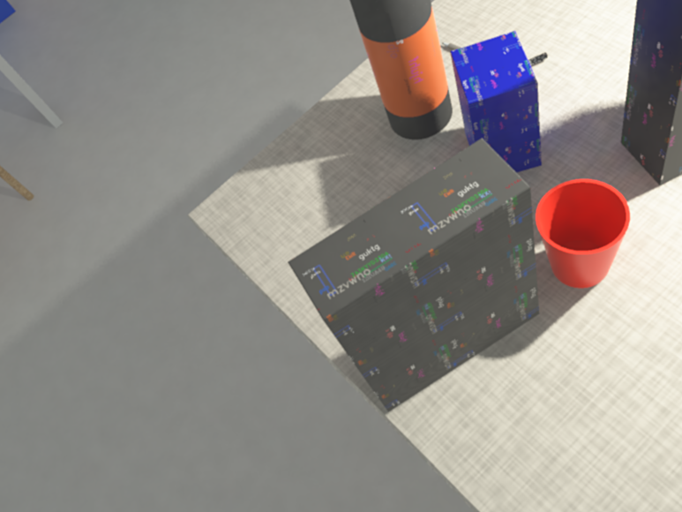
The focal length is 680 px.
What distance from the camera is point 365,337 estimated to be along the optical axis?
50.8 cm

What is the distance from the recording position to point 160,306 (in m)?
1.960

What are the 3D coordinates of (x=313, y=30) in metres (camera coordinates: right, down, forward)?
(-0.096, -0.791, 2.378)

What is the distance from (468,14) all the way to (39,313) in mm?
1697

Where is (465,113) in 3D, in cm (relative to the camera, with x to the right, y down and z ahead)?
(12.7, -14.5, 69.1)

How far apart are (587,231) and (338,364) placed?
27.4cm

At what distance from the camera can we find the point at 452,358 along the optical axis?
616 mm

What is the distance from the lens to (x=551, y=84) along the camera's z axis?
0.774m

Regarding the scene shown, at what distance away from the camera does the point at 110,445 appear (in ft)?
5.834

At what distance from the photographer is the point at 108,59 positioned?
2.626 m

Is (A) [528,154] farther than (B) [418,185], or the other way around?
(A) [528,154]

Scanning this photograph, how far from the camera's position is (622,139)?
0.701 m

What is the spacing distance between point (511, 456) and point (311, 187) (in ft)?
1.238

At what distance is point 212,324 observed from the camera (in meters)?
1.880

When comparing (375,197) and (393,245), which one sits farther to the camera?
(375,197)

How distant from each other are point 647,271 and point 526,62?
22.6cm

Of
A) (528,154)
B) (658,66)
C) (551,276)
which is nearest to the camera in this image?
(658,66)

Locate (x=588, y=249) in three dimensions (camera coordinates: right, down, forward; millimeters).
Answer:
(240, -6, 657)

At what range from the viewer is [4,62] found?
224.5 cm

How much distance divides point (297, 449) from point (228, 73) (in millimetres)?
1375

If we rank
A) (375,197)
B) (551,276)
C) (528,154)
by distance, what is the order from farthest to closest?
(375,197) → (528,154) → (551,276)

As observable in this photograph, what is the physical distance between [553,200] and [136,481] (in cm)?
144.3

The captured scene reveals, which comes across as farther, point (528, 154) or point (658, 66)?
point (528, 154)
